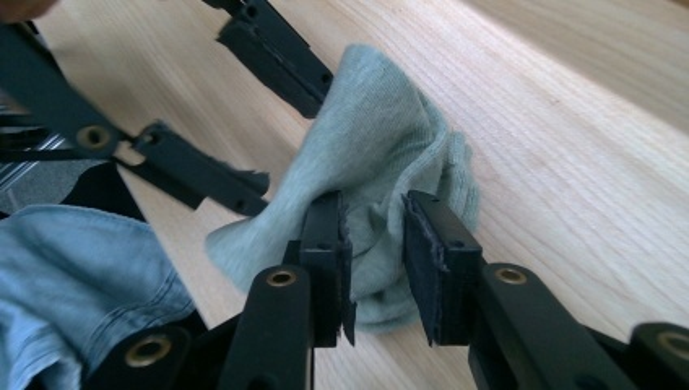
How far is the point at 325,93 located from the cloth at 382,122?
About 3.2 cm apart.
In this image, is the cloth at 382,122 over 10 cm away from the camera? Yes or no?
No.
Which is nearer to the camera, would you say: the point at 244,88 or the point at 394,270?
The point at 394,270 is closest.
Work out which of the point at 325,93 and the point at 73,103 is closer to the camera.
The nearer one is the point at 73,103.
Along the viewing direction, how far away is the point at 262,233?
8.4 cm.
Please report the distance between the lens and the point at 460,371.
I'd say 11.4 cm.
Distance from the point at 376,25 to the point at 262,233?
Straight line: 12.7 cm.
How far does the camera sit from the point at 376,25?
It's roughly 16.7 cm from the lens.
